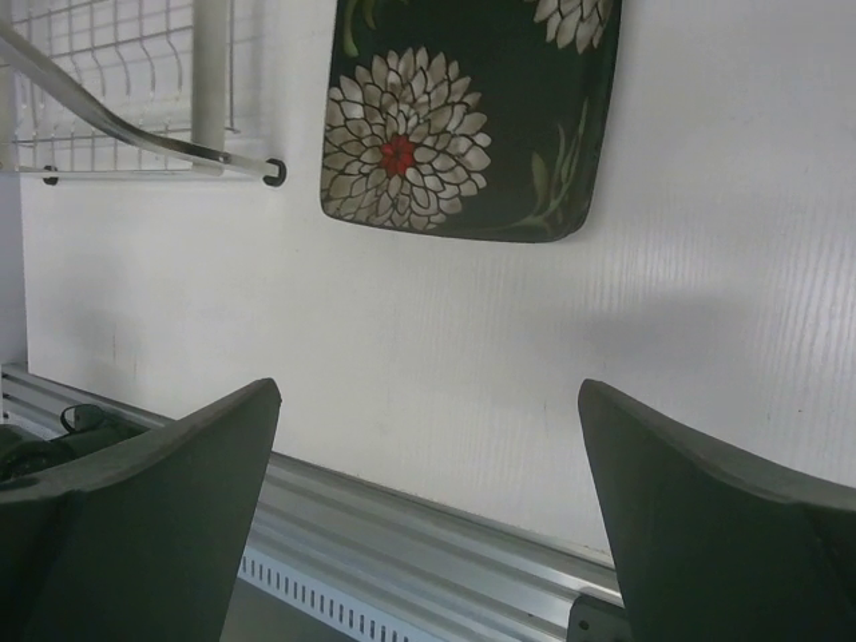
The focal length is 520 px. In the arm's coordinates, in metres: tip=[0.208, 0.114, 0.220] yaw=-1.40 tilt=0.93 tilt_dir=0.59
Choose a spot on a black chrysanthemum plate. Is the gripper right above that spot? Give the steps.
Black chrysanthemum plate: at (468, 106)
Where the gripper would land: (586, 337)
Offset right in the image ≈ -0.073 m
Offset up in the image ≈ 0.149 m
Image right, in the arm's axes = (cos(yaw), sin(yaw)) = (cos(-1.40), sin(-1.40)) = (0.170, -0.985)
Image up, in the arm's axes = (-sin(yaw), cos(yaw)) = (0.985, 0.170)
Move = offset right × image right + offset up × image up = -0.073 × (0.170, -0.985) + 0.149 × (0.985, 0.170) = (0.134, 0.097) m
New position = tip + move = (0.208, 0.114) + (0.134, 0.097) = (0.342, 0.211) m
Distance to move = √(0.134² + 0.097²) = 0.165 m
Lined up (within 0.02 m)? 0.165 ≥ 0.02, so no
